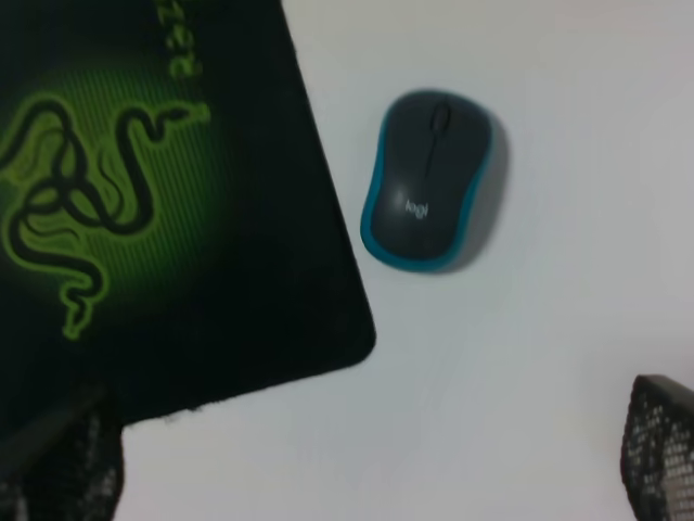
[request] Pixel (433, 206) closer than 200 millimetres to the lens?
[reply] No
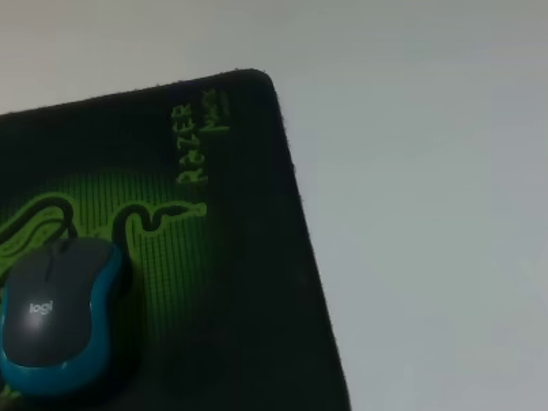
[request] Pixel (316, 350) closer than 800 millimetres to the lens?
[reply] Yes
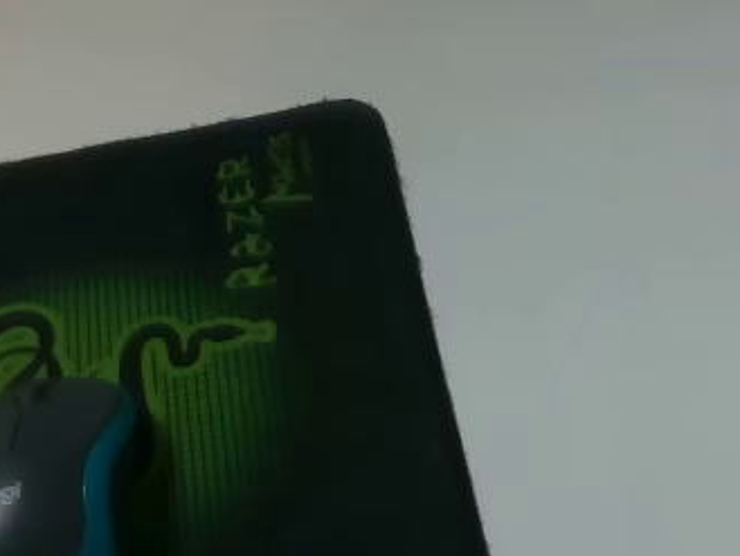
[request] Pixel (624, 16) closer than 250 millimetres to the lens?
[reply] No
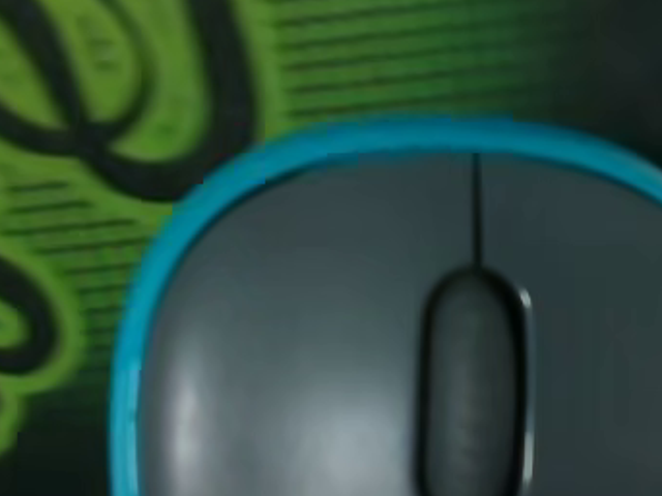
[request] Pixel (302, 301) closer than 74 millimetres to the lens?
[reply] No
